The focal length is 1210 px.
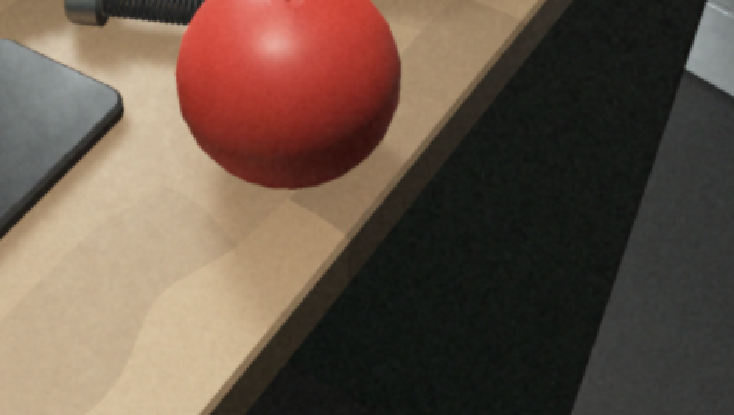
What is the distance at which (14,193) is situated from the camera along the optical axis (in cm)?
42.8

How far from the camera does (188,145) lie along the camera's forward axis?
1.501 feet

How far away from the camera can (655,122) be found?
36.27 inches

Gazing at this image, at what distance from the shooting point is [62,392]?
0.39 meters

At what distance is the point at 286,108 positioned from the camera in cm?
39.3

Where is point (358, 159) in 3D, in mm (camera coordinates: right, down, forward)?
(-3, -17, 421)

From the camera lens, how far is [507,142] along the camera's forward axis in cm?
102.3

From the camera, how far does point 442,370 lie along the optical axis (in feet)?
4.34

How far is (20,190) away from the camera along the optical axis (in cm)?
42.9

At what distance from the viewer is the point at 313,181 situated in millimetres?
419
